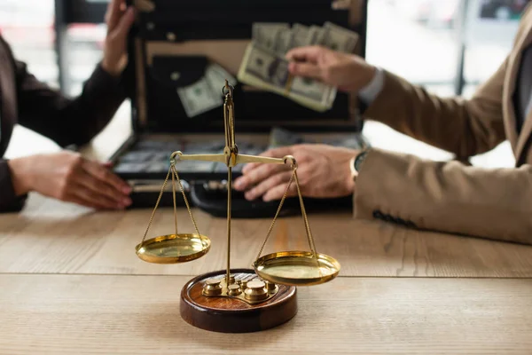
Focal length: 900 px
> How far away from the viewer does the scale pan at (296, 268) sit (m)? Answer in JSON.
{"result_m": 0.843}
> How far away from the viewer does the brass balance scale at (230, 284) sit (m)? Answer in JSON.
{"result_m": 0.877}
> How far away from the viewer does the scale chain at (277, 212) sit (m)? Answer in JSON.
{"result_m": 0.887}
> Which object is bigger overall: the brass balance scale at (230, 284) or the scale pan at (296, 268)? Answer in JSON.
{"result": "brass balance scale"}
> 0.08 metres of clearance, enough for the brass balance scale at (230, 284)? Answer in JSON.
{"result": false}
